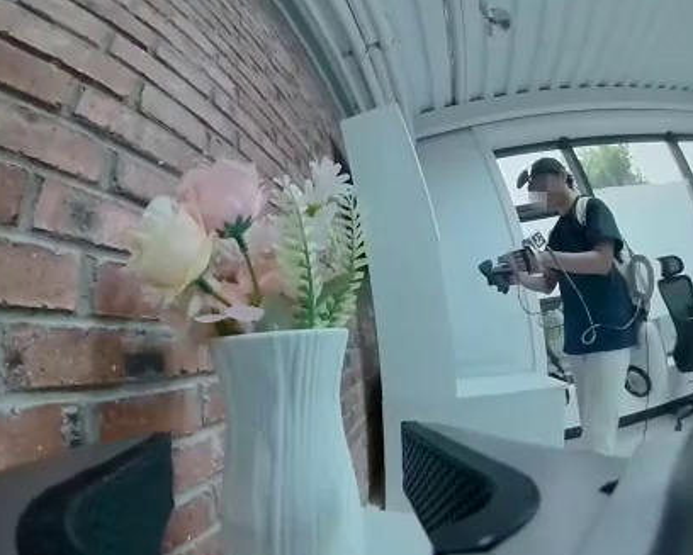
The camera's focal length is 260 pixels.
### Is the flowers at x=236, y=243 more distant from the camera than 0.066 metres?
Yes

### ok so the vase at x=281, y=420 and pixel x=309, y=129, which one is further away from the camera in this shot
Pixel x=309, y=129

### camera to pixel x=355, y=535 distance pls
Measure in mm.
Approx. 108 millimetres

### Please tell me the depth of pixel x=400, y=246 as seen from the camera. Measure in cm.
Approx. 89.3 centimetres

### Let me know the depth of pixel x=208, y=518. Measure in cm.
Approx. 17.9 centimetres

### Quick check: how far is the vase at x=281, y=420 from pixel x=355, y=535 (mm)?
Approx. 91 millimetres

